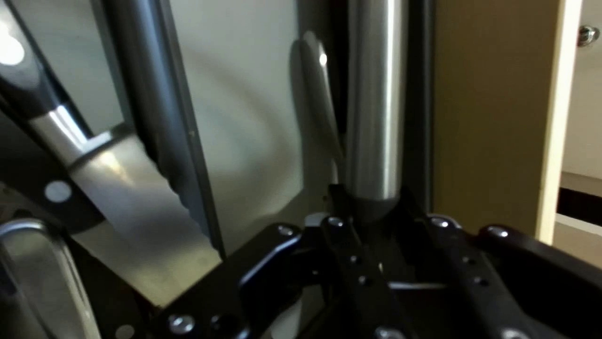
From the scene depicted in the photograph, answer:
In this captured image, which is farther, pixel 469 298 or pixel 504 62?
pixel 504 62

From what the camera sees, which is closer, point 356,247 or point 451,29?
point 356,247

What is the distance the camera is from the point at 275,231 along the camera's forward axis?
0.118 metres

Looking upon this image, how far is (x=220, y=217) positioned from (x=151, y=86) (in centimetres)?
6.9

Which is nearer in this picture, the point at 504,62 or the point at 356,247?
the point at 356,247

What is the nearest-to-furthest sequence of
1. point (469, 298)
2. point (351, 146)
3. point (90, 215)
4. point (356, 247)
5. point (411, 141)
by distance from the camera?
point (469, 298), point (356, 247), point (90, 215), point (351, 146), point (411, 141)

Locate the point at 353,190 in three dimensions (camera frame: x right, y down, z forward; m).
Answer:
(0.021, 0.009, 0.150)

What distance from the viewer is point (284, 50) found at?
16.2 centimetres

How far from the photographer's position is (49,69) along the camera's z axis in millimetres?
109

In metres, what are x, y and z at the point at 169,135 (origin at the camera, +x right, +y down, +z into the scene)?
(-0.052, -0.014, 0.132)

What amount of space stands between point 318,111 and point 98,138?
9.4 cm

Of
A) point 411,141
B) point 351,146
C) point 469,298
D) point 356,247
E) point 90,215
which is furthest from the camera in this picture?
point 411,141

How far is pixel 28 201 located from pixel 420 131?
0.164 meters

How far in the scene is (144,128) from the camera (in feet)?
0.438

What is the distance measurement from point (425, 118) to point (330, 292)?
0.101m

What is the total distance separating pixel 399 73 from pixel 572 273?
0.086m

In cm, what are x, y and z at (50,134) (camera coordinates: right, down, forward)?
(-8.2, -1.2, 11.1)

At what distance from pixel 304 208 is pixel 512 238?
103 mm

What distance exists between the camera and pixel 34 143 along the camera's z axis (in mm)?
111

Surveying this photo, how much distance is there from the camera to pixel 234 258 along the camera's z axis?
10.4 cm

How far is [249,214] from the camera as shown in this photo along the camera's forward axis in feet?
0.573

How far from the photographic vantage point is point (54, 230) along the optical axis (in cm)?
12.3

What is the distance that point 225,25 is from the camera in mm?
147
